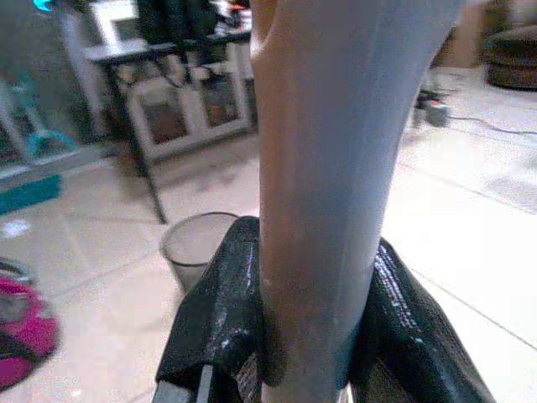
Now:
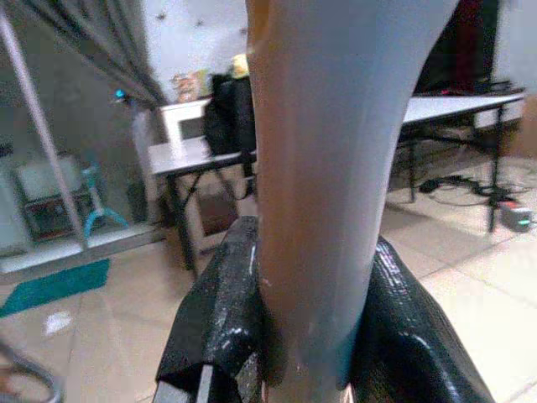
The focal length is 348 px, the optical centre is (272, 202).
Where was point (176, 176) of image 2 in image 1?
[114, 69]
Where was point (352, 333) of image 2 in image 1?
on the gripper
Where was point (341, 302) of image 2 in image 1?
on the gripper
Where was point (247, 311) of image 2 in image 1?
on the gripper
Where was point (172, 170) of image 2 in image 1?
[108, 57]
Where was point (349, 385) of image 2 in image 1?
on the gripper
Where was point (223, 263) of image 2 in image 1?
on the gripper
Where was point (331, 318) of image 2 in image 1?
on the gripper
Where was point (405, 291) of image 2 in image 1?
on the gripper
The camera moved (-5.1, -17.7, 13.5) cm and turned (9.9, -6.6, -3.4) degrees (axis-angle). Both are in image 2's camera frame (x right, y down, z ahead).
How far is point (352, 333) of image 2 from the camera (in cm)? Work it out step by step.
Same point in image 1: it moves with the camera, so can't triangulate
Depth by eye ≈ 6.4 cm
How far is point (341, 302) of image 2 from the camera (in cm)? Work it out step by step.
Same point in image 1: it moves with the camera, so can't triangulate
Depth by eye ≈ 5.8 cm
